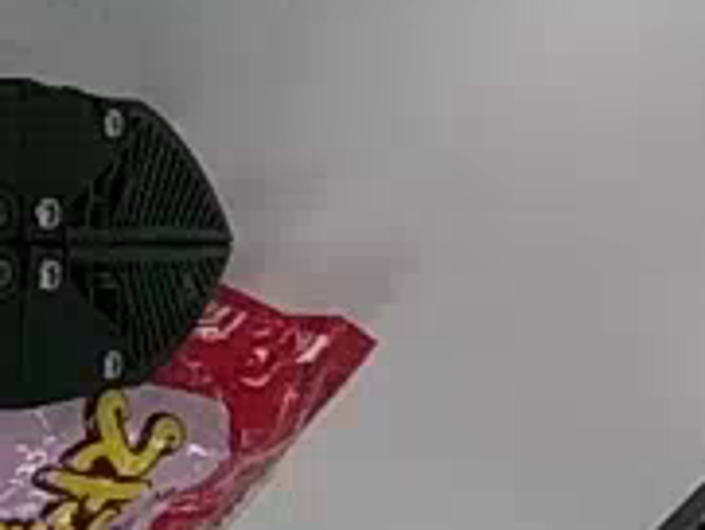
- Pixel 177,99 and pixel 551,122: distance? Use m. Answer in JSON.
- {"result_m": 0.116}
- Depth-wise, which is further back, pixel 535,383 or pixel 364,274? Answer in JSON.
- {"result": "pixel 535,383"}
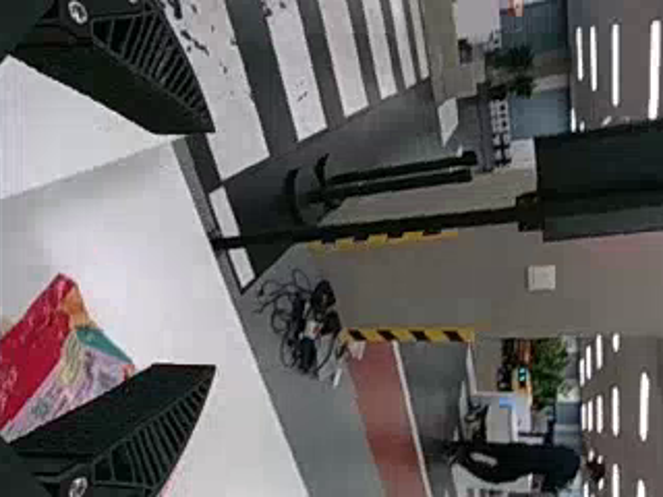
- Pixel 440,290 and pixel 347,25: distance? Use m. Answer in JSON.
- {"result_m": 2.066}
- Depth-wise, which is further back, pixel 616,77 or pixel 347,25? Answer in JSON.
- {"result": "pixel 616,77"}
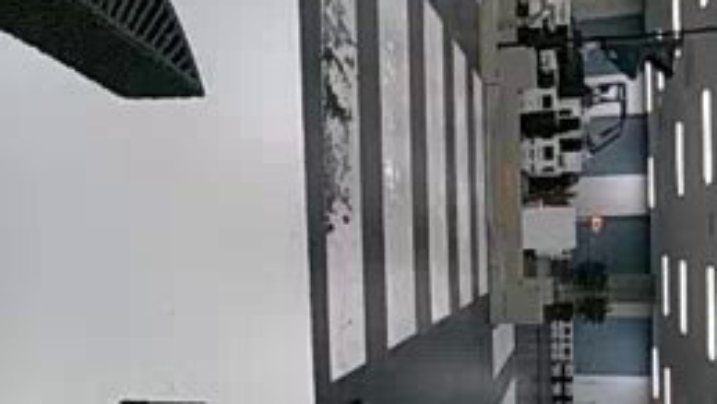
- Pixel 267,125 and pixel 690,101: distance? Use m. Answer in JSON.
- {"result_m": 9.524}
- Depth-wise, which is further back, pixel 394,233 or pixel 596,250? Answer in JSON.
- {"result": "pixel 596,250"}
